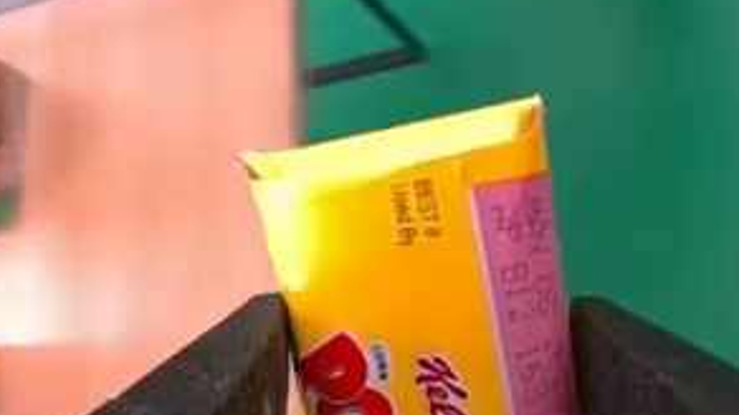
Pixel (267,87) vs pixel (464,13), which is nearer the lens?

pixel (267,87)

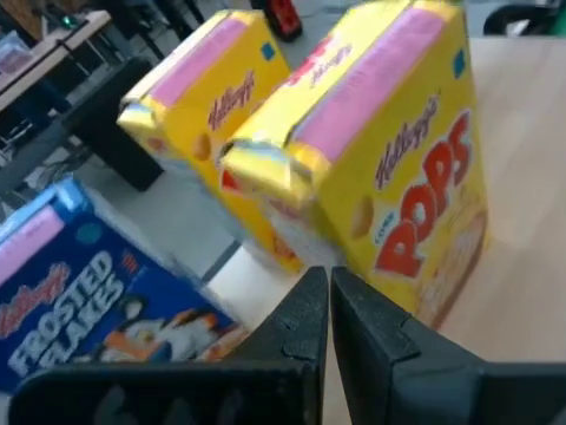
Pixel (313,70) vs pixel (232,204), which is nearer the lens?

pixel (313,70)

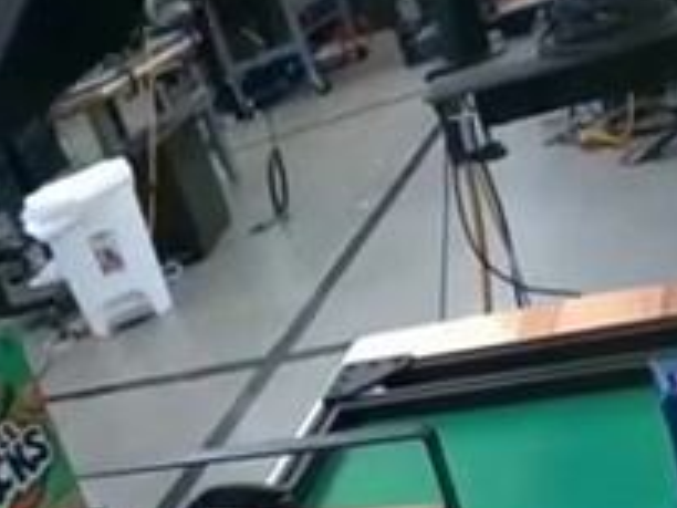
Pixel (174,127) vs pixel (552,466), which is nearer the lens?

pixel (552,466)

